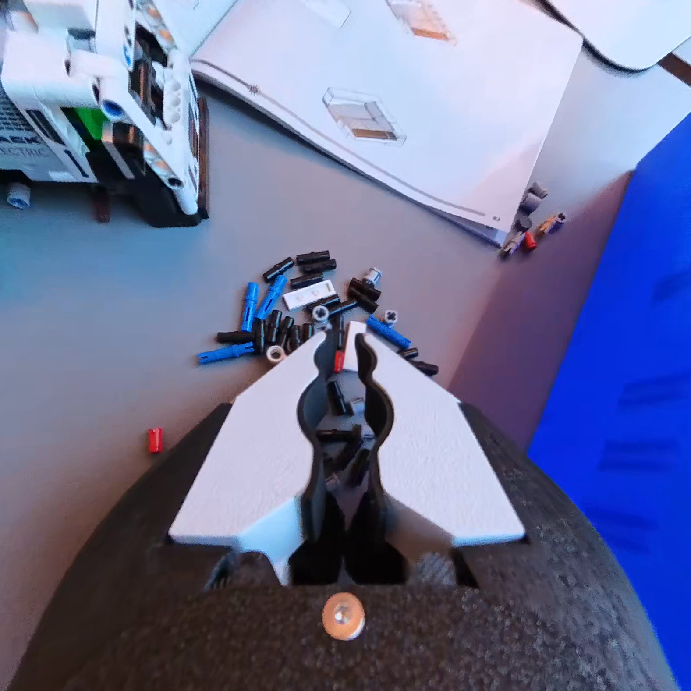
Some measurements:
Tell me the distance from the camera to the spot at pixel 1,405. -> 0.143 m
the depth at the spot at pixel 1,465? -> 0.137 m
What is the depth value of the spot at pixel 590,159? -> 0.225 m
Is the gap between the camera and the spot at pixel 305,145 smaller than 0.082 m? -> no
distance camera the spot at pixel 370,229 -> 0.190 m
